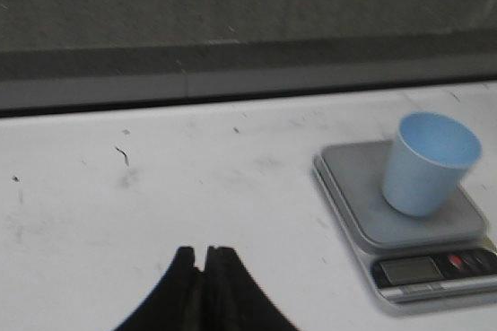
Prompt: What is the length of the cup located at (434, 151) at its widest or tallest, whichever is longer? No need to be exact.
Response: Roughly 101 mm.

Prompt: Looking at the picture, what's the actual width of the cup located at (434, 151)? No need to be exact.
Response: Roughly 71 mm.

